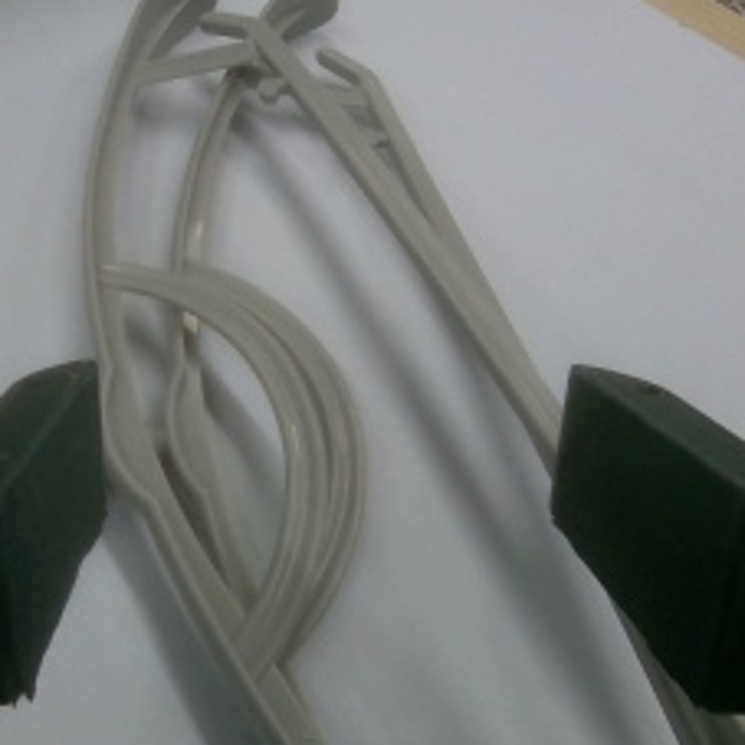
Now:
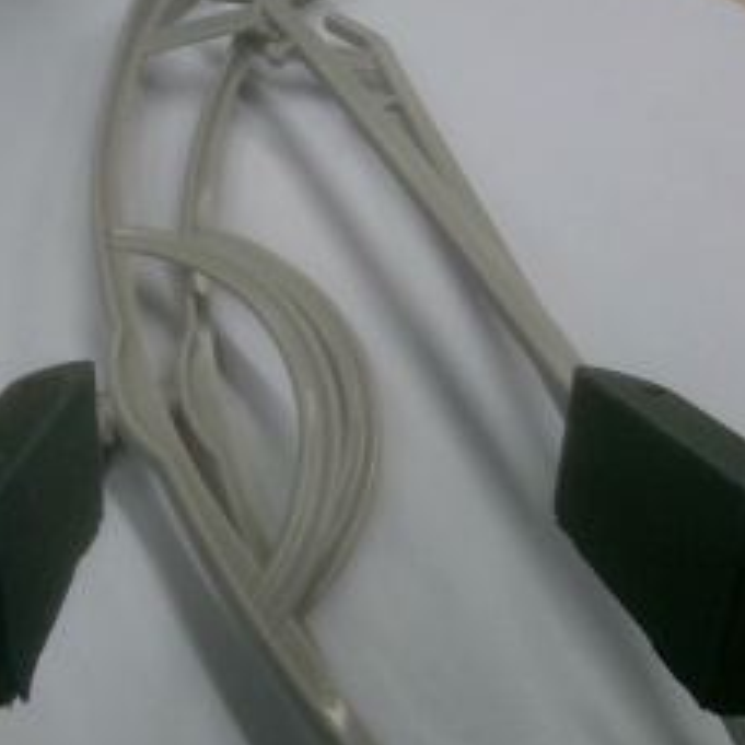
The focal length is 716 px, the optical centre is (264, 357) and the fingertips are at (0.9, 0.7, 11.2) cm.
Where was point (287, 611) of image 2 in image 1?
[271, 659]
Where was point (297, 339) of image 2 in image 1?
[282, 377]
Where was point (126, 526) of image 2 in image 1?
[113, 568]
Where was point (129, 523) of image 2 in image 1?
[116, 565]
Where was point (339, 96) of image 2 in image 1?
[327, 131]
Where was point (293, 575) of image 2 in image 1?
[278, 621]
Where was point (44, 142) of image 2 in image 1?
[36, 173]
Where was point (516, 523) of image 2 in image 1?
[496, 563]
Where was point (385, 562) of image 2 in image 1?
[368, 605]
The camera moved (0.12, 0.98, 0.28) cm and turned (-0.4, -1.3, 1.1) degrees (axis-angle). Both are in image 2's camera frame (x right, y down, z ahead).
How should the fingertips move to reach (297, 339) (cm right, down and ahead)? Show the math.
Same point in image 1: (282, 377)
Lens distortion: small
Corrected for the turn = (282, 377) rotated by (0.4, 1.3, -1.1) degrees = (299, 372)
Shift in y = 372 - 339 = 33 px
Pixels from centre = 372 - 357 = 15 px
Depth = (focal length · move down - pixels from centre · move ahead) / shift = (716 · 0.98 - 15 · 0.28) / 33 = (701.68 - 4.2) / 33 = 697.48 / 33 = 21.1 cm
Right of the camera = (x - centre x) · depth / focal length = (297 - 264) · 21.1 / 716 = 1.0 cm
Down from the camera = (y - centre y) · depth / focal length = (339 - 357) · 21.1 / 716 = -0.5 cm
Offset = (right, down, depth) - fingertips = (1.0, -0.5, 21.1) - (0.9, 0.7, 11.2) = (0.1, -1.2, 9.9) cm
Between the fingers? no
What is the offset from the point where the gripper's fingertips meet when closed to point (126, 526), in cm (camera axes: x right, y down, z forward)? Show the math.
Same point in image 1: (113, 568)
Lens distortion: small
Corrected for the turn = (113, 568) rotated by (0.4, 1.3, -1.1) degrees = (134, 564)
Shift in y = 564 - 526 = 38 px
Pixels from centre = 564 - 357 = 207 px
Depth = (focal length · move down - pixels from centre · move ahead) / shift = (716 · 0.98 - 207 · 0.28) / 38 = (701.68 - 57.96) / 38 = 643.72 / 38 = 16.9 cm
Right of the camera = (x - centre x) · depth / focal length = (126 - 264) · 16.9 / 716 = -3.3 cm
Down from the camera = (y - centre y) · depth / focal length = (526 - 357) · 16.9 / 716 = 4.0 cm
Offset = (right, down, depth) - fingertips = (-3.3, 4.0, 16.9) - (0.9, 0.7, 11.2) = (-4.2, 3.3, 5.7) cm
Between the fingers? no
